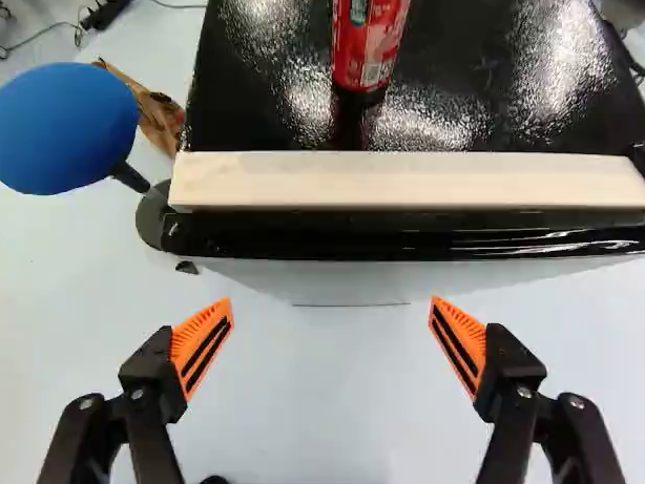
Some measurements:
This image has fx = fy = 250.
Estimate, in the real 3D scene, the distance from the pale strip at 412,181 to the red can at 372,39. About 11.3 cm
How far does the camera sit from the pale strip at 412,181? About 21.1 cm
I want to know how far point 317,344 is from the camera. About 92.1 cm
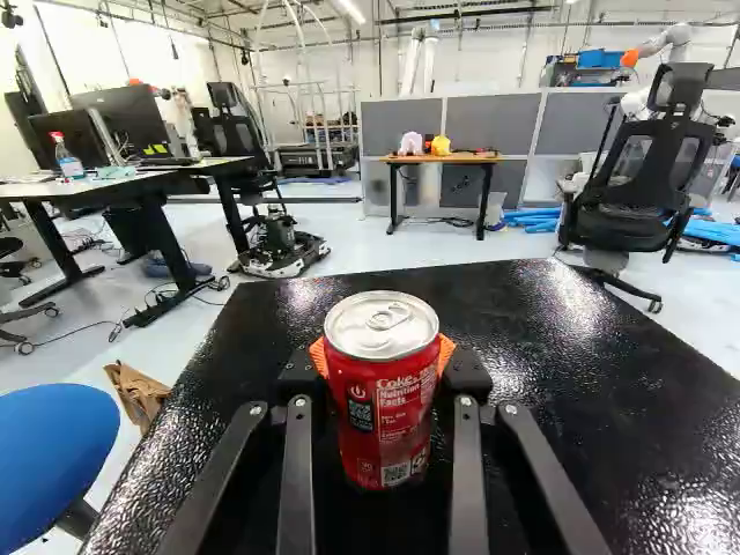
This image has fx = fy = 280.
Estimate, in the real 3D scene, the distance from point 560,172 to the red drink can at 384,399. About 335.6 cm
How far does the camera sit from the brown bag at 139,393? About 84.0 cm
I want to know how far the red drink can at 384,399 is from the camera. About 12.7 cm
